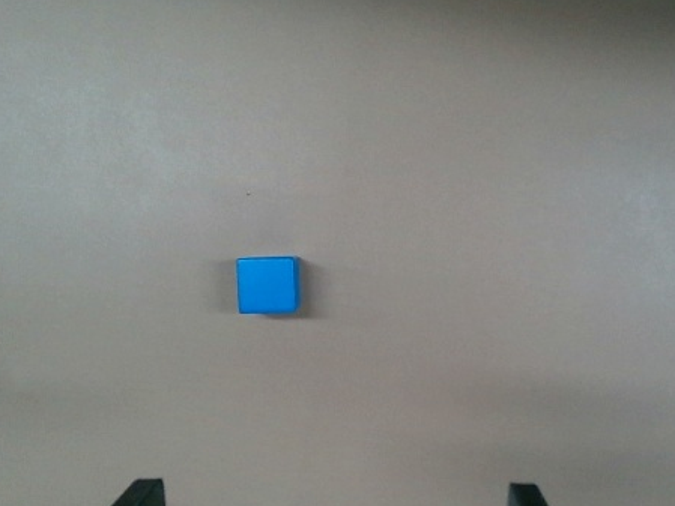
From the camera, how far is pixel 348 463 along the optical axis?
1.854ft

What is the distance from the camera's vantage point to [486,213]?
55.5 cm

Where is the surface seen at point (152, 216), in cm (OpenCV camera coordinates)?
(-17.4, -3.3, 56.6)

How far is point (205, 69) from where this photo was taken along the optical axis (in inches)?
22.10

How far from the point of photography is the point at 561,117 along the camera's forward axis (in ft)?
1.807

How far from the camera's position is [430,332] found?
560 millimetres

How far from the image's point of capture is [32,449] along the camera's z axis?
0.576 metres

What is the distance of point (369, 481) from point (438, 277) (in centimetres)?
21.4

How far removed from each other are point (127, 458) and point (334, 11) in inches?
18.65

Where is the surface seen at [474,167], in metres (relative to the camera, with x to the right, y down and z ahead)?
(0.132, -0.082, 0.555)

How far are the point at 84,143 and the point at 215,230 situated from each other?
0.145 m

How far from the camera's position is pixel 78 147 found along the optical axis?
0.567 meters

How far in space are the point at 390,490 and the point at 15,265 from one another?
1.381 ft

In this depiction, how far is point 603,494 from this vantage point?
1.827 ft

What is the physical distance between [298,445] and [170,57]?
0.388 metres

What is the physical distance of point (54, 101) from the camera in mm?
567

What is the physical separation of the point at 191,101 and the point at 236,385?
27.3 centimetres

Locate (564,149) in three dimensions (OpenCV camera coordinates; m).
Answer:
(0.219, -0.100, 0.551)
